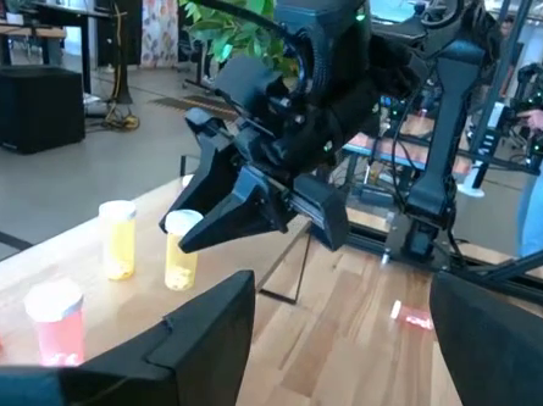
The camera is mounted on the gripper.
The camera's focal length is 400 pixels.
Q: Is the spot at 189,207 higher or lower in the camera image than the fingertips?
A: higher
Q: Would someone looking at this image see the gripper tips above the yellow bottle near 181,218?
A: no
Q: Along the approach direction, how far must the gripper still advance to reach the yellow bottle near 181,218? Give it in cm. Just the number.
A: 19.4
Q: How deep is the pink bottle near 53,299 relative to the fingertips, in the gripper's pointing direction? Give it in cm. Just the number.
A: 9.0
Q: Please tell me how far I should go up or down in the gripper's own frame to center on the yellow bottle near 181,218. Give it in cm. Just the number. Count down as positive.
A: 4.7
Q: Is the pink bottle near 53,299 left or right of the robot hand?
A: left
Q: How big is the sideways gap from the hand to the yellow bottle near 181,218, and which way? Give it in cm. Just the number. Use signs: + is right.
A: -11.5
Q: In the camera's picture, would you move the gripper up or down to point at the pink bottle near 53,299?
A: down
